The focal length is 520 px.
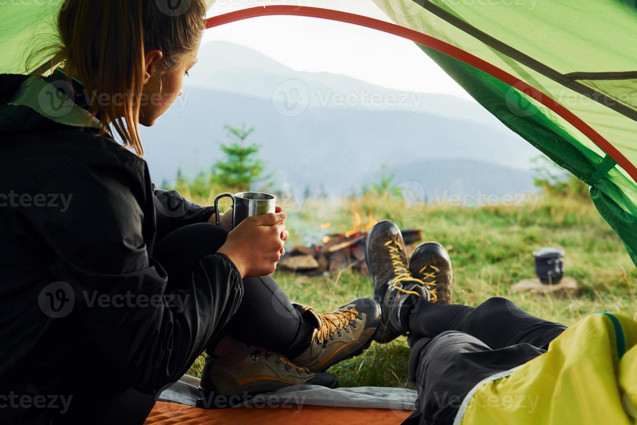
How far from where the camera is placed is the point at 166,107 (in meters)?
0.97

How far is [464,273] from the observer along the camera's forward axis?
8.93 feet

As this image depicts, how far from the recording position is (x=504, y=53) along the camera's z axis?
4.87 ft

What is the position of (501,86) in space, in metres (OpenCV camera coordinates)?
(0.56, -0.38, 1.58)

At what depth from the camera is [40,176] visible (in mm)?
727

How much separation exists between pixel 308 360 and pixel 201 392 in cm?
30

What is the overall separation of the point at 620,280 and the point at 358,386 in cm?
177

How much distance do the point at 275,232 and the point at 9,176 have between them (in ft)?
1.50

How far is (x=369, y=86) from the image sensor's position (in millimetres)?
6507

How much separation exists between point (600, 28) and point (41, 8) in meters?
1.53

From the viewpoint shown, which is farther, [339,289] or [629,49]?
[339,289]

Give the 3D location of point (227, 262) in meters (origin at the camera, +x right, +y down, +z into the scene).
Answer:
(-0.16, 0.09, 0.92)

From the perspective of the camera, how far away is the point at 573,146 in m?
1.55

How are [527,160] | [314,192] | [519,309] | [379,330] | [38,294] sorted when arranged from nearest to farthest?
[38,294] → [519,309] → [379,330] → [314,192] → [527,160]

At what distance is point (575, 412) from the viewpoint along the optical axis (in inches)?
24.0

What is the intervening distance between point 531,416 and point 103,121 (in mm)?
740

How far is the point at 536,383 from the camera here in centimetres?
65

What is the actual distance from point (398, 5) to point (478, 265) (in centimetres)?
173

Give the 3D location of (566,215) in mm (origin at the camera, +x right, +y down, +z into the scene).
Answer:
(1729, 20, 3611)

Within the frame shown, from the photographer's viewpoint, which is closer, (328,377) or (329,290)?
(328,377)

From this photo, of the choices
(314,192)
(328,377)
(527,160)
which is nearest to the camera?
(328,377)

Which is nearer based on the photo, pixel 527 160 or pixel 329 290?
pixel 329 290

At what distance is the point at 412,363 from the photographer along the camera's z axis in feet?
4.41
